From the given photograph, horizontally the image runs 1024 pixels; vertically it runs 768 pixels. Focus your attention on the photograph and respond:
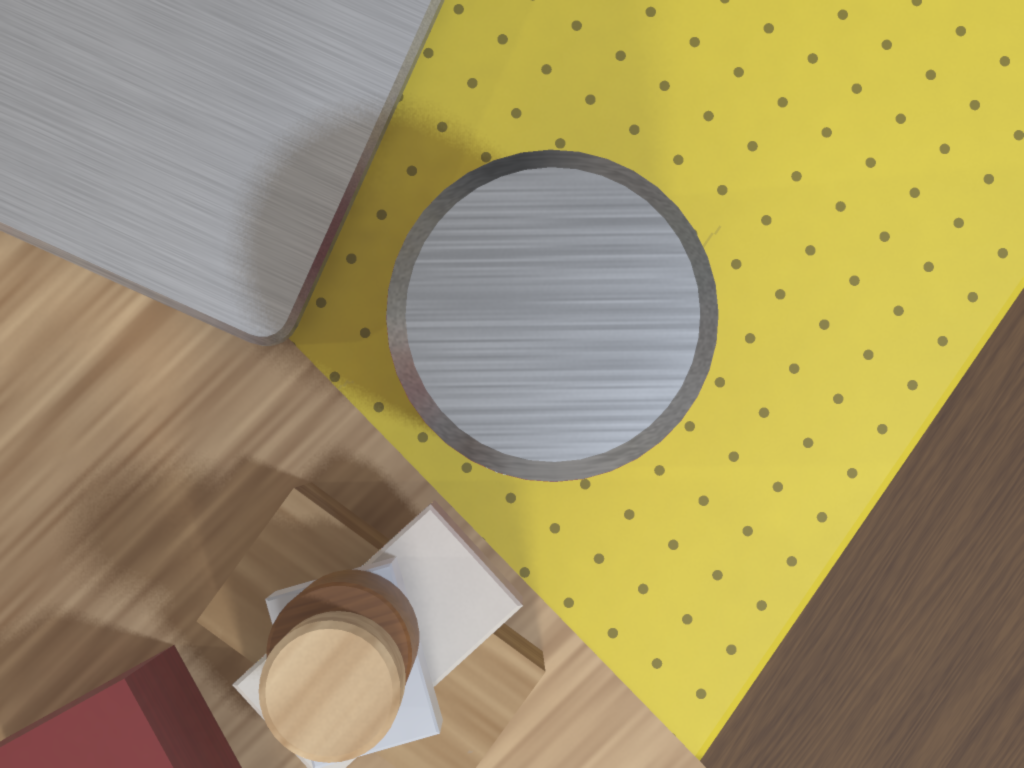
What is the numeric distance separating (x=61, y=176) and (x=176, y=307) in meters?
0.043

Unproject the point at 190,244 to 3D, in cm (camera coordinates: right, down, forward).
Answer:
(-8.0, -3.5, 53.2)

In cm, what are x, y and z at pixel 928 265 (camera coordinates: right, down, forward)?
(10.6, -3.0, 54.4)

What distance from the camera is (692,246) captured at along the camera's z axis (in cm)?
42.4

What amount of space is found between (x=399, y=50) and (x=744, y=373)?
0.390 ft

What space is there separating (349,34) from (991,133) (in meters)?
0.164

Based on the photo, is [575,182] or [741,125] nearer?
[575,182]

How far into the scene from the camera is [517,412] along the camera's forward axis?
1.382 ft

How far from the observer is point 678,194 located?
544 mm

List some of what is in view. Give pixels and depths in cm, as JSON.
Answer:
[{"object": "cylinder", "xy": [332, 687], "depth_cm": 39.3}]

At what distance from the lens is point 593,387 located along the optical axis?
0.421 m

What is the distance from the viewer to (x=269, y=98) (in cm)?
53.2

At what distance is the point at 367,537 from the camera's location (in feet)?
1.667

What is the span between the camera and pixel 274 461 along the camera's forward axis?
0.543 m

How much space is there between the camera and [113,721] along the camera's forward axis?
472 mm

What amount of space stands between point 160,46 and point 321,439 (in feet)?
0.347

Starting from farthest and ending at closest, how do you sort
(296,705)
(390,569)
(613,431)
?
1. (390,569)
2. (613,431)
3. (296,705)

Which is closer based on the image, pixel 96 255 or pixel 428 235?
pixel 428 235
